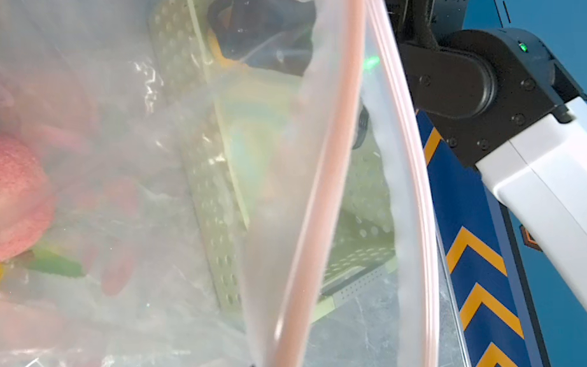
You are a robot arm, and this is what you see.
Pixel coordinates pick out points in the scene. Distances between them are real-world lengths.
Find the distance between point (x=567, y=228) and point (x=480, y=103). about 75 millimeters
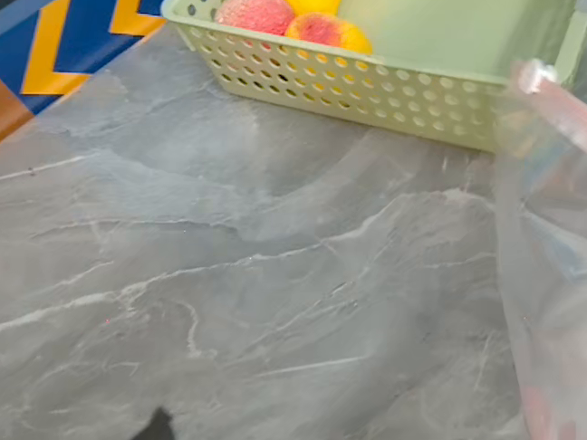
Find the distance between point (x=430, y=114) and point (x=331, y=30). about 95 millimeters
